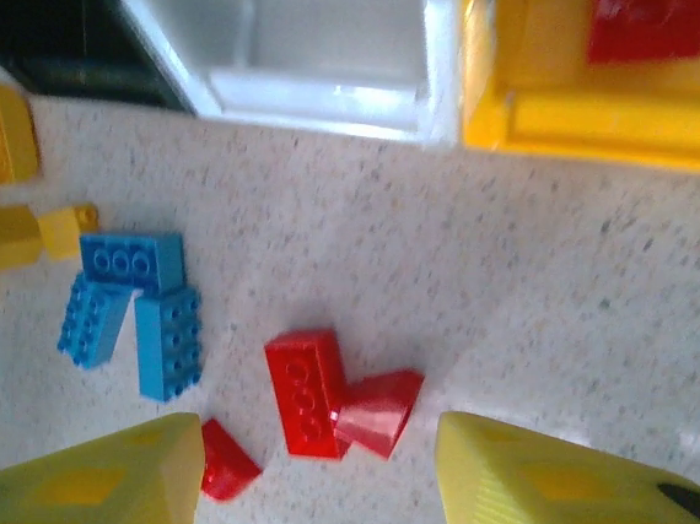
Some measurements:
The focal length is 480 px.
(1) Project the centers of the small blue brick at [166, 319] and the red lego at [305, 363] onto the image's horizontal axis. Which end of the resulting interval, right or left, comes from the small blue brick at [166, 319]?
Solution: left
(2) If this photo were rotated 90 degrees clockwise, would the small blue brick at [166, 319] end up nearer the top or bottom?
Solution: top
